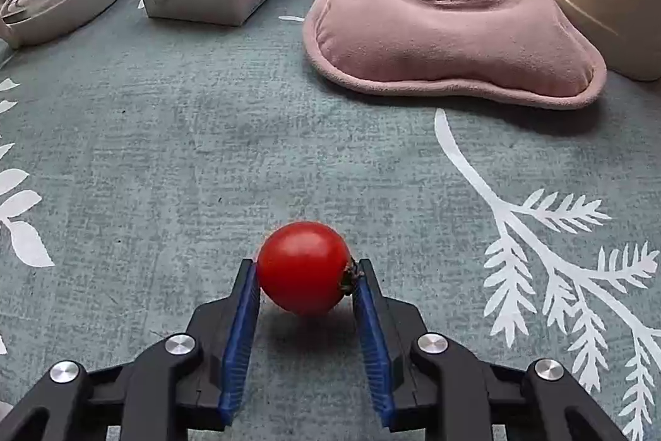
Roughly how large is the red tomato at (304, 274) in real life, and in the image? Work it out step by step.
Actual span ≈ 3.0 cm
Endpoints: (304, 221), (304, 316)
Span in pixels = 316 - 221 = 95 px
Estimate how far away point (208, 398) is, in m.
0.07
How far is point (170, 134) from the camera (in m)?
0.18
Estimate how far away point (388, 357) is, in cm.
7.5
